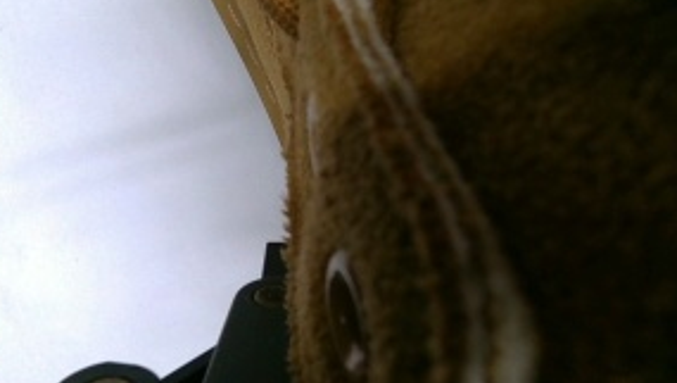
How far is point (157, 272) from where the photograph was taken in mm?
178

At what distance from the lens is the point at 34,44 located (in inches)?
6.21

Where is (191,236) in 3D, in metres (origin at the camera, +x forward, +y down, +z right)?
(0.176, 0.016, -0.051)

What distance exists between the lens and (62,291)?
0.177 meters

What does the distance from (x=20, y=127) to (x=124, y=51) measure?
0.043 metres

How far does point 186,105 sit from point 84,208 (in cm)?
5.0

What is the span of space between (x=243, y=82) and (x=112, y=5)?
1.82 inches

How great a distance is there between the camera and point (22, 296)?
17.6 centimetres

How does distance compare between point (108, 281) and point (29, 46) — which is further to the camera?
point (108, 281)

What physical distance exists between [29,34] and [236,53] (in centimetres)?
6.5

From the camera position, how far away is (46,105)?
0.532ft

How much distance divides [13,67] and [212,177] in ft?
0.234

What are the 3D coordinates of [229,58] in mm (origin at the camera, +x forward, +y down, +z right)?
(163, -42, -35)

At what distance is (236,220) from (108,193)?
0.144 ft

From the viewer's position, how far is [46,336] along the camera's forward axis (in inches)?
7.11

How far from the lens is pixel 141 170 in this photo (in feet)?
0.556

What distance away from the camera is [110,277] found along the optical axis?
17.7 cm

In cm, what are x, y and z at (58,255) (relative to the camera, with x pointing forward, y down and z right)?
(17.4, 2.2, -9.7)

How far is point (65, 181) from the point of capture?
0.552ft
